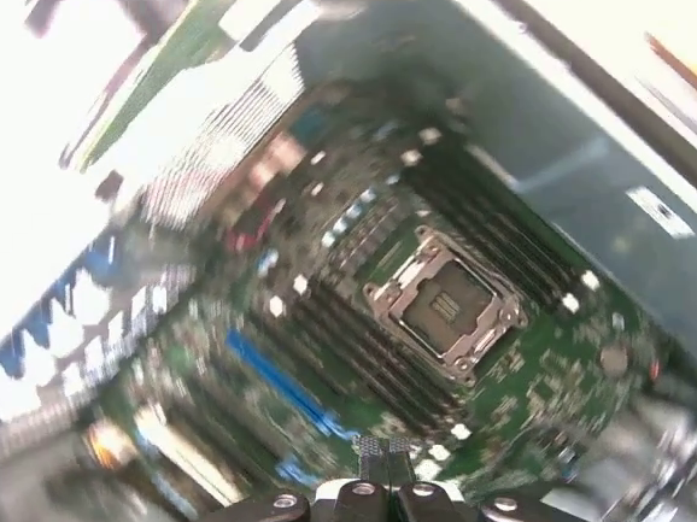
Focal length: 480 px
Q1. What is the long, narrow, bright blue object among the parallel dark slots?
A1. It is a blue expansion slot.

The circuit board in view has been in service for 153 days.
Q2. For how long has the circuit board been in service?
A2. The circuit board has been in service for 153 days.

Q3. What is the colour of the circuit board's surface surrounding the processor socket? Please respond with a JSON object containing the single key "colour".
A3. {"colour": "green"}

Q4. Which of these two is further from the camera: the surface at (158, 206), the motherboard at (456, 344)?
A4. The motherboard at (456, 344) sits farther back.

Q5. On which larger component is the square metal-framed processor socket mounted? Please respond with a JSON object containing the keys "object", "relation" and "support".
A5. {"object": "processor socket", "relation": "on", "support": "motherboard"}

